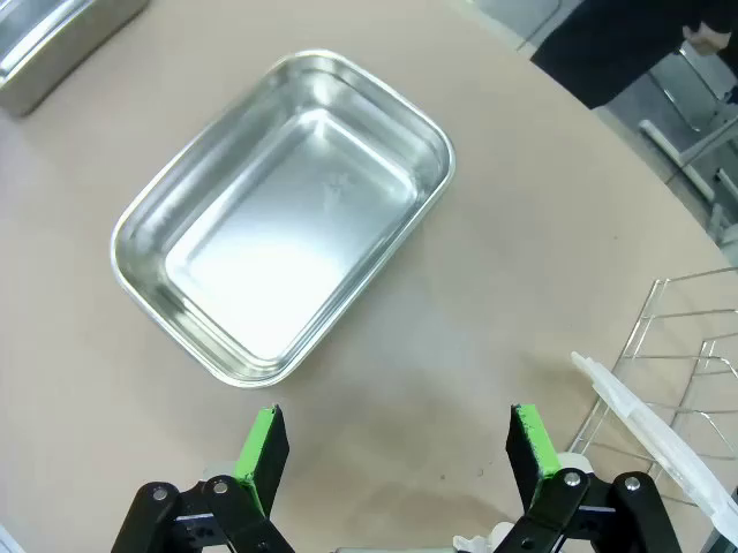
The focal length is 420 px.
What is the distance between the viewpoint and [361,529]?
241 millimetres

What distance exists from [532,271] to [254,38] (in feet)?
0.931

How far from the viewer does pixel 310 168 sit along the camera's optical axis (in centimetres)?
27.6

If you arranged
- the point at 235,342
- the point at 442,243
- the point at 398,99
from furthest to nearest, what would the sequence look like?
the point at 442,243
the point at 235,342
the point at 398,99

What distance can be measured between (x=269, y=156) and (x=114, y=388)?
0.191 meters

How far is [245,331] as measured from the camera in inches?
9.99

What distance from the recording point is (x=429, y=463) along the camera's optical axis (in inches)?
9.95

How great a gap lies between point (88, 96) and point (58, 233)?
4.77 inches

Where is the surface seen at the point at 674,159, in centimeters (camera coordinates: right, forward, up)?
(130.4, 139.9, 54.6)

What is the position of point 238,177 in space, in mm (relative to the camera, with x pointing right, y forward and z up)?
(-89, 270, 74)

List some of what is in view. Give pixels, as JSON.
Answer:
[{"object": "clear lid", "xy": [657, 426]}, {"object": "wire rack", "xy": [692, 334]}]

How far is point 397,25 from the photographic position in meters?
0.307

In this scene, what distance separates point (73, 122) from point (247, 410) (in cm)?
26.9

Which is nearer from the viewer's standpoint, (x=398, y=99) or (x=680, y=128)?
(x=398, y=99)

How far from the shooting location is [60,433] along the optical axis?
8.91 inches

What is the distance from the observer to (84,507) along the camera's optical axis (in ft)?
0.719

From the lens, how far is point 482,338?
0.270 meters

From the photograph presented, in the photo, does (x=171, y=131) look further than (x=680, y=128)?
No
